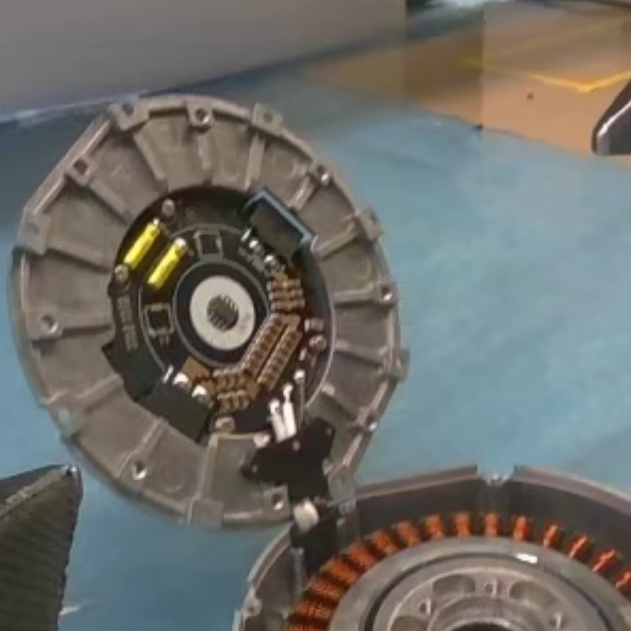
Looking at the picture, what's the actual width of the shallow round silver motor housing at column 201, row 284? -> 8.1 cm
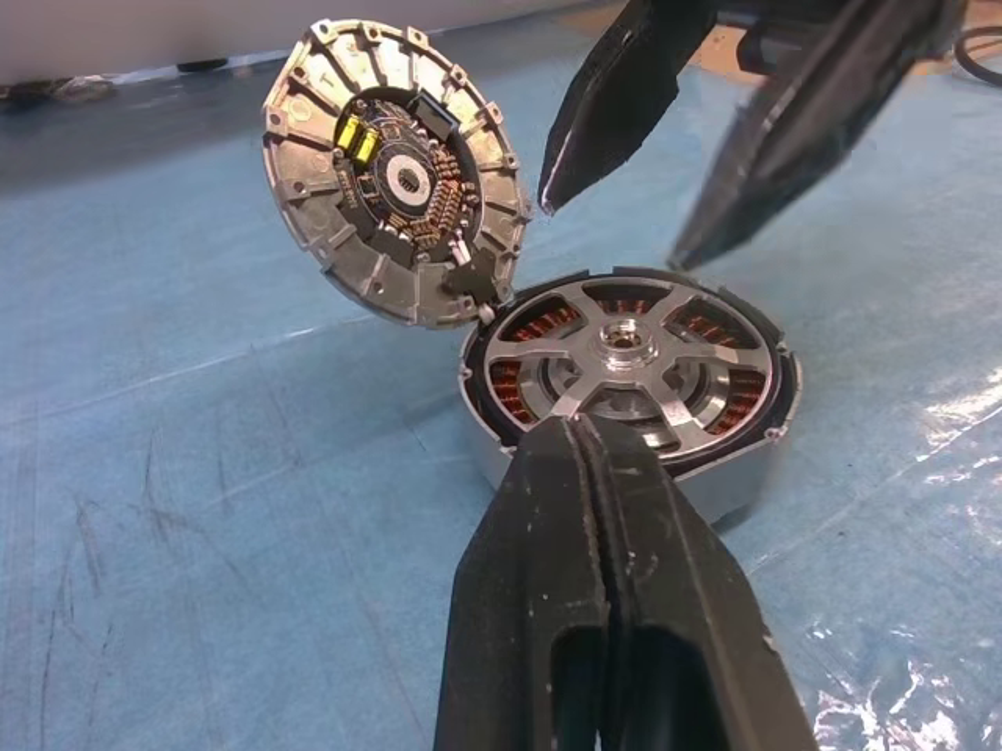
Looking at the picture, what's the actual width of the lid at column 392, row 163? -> 9.0 cm
